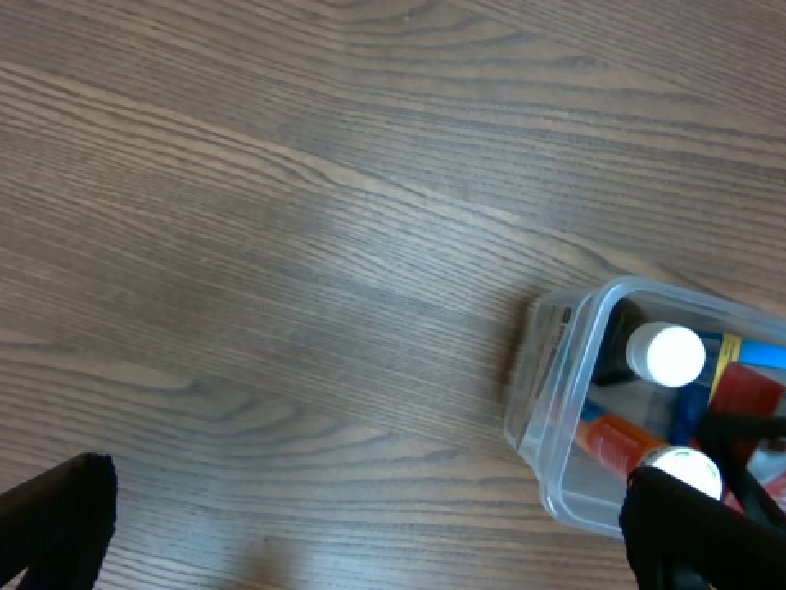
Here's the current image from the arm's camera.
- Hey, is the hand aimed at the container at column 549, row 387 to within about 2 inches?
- no
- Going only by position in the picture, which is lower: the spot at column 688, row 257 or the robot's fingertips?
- the robot's fingertips
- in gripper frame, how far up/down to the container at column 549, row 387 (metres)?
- 0.098 metres down
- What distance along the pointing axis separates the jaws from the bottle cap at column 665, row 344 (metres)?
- 0.146 metres
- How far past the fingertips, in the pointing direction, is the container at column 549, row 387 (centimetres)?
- 16.5 centimetres
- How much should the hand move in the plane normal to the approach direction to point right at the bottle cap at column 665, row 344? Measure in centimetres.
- 14.2 centimetres right and 5.9 centimetres down
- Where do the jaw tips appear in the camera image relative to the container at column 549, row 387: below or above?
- below
